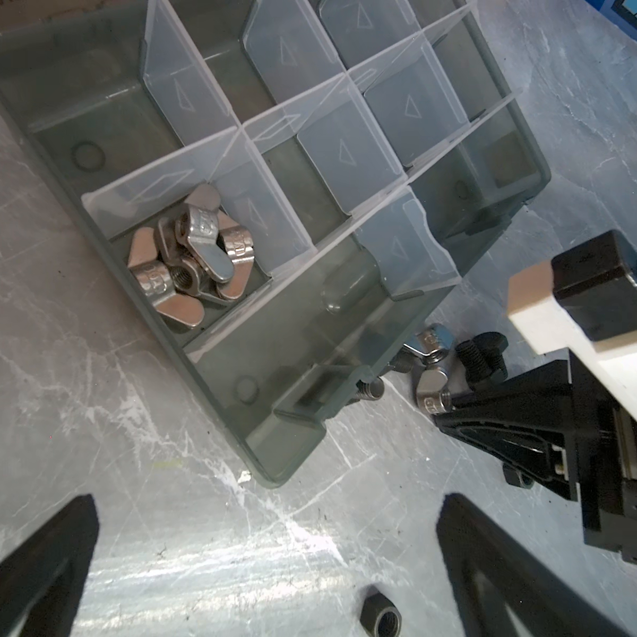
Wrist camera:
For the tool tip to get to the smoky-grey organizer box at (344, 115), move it 4.4 cm right, 9.0 cm up and 16.0 cm forward.
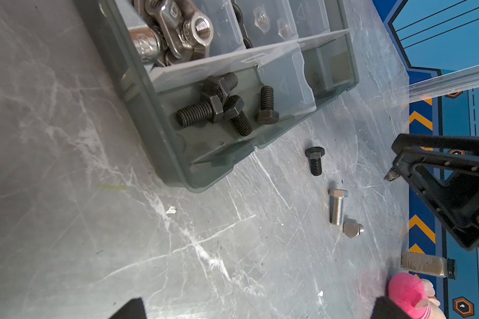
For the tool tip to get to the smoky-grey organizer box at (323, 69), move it 10.0 cm right, 6.2 cm up and 31.9 cm forward.
